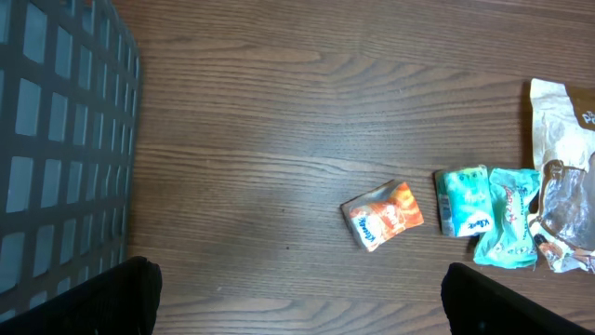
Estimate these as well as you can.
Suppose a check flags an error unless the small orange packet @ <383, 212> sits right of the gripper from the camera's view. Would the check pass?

yes

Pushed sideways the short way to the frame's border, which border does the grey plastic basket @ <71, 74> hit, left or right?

left

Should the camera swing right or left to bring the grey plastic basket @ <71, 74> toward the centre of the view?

left

